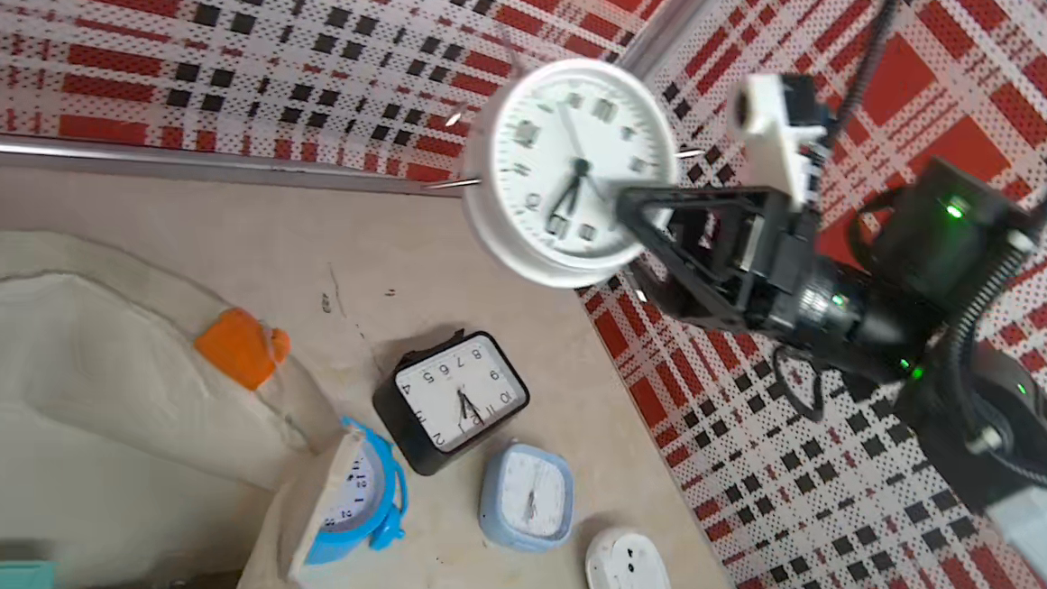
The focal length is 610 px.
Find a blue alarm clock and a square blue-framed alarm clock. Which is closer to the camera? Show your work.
Blue alarm clock: pixel (362, 518), depth ≈ 49.8 cm
Square blue-framed alarm clock: pixel (531, 483), depth ≈ 61.9 cm
Compare the depths: 49.8 < 61.9
Closer: blue alarm clock
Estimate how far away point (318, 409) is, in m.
0.32
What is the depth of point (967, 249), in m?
0.32
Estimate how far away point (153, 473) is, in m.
0.37
